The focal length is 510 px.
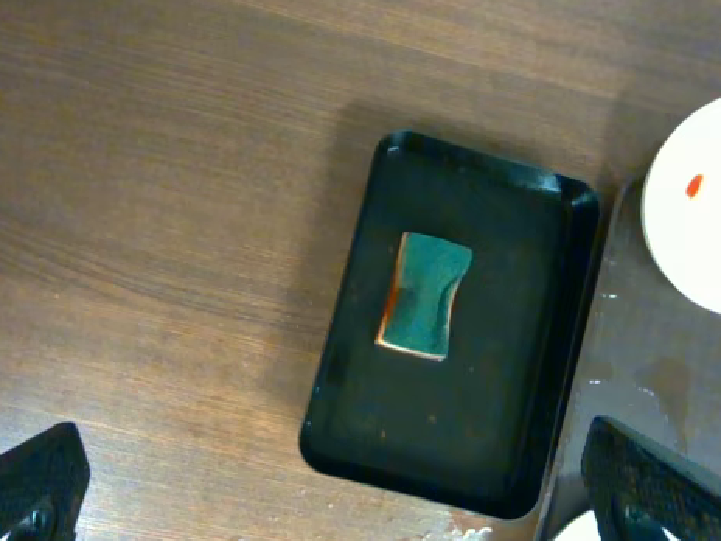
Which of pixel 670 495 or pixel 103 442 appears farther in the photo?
pixel 103 442

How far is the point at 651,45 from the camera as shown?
478 millimetres

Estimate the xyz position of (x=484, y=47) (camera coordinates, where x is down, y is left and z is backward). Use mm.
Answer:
(-202, -111, -460)

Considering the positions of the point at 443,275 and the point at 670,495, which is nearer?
the point at 670,495

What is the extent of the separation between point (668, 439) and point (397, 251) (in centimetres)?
28.3

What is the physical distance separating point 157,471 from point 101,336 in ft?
0.383

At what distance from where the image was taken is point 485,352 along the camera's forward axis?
42.7cm

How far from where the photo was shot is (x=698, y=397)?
44.5cm

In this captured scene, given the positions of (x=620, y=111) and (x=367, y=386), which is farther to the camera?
(x=620, y=111)

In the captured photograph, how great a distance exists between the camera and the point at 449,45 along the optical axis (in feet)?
1.498

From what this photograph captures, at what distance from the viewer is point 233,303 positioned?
0.411 metres

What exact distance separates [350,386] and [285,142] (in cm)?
21.3

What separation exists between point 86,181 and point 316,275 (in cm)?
20.7

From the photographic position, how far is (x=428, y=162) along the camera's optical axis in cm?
43.4

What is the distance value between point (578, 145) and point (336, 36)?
9.34 inches

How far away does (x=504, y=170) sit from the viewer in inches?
16.68

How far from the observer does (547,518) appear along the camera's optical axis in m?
0.419

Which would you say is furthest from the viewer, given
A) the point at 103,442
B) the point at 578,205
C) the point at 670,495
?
the point at 578,205

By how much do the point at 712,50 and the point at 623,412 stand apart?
348mm

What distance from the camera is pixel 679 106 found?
47.4cm

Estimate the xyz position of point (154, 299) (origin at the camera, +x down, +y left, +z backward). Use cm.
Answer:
(2.4, 16.8, -40.5)

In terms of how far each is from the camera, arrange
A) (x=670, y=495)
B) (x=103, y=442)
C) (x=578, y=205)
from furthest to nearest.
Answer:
(x=578, y=205) > (x=103, y=442) > (x=670, y=495)

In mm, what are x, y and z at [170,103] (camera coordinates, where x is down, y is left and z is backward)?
(-143, 163, -423)
